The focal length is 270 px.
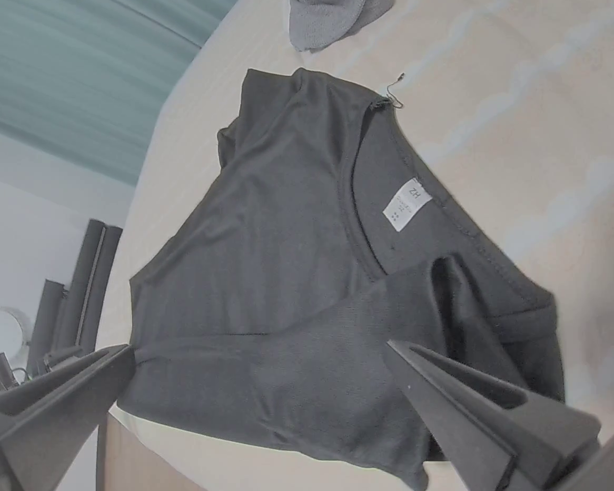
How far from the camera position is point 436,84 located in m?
0.18

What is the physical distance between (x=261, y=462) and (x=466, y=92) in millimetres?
319

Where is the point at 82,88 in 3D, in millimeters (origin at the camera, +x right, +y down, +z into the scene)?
(-1476, -1048, 1245)

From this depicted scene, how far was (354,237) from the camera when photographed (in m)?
0.19

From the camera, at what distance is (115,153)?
1.85 metres

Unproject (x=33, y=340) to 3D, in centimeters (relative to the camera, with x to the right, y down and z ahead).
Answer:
(-198.7, 80.1, 137.2)

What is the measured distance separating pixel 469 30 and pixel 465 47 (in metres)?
0.02

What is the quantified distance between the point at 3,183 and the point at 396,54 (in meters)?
2.78

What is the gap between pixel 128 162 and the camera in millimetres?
1996

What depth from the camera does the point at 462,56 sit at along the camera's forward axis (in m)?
0.17

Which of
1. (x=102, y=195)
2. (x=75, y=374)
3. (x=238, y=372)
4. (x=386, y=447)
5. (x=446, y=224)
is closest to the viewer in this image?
(x=75, y=374)

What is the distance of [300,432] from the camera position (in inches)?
6.54

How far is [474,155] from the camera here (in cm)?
15.4

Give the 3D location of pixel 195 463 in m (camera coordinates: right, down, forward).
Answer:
(-0.114, 0.254, 0.251)

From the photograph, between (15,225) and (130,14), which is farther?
(15,225)

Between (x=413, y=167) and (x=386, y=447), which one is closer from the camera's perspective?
(x=386, y=447)

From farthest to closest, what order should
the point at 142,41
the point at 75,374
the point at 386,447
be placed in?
the point at 142,41 → the point at 386,447 → the point at 75,374

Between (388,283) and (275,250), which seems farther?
(275,250)

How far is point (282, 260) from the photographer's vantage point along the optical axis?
0.792 ft

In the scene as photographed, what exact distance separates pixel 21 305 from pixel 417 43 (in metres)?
2.73

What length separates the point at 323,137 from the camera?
0.782 feet

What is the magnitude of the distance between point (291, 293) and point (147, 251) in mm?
507

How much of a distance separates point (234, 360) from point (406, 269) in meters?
0.18
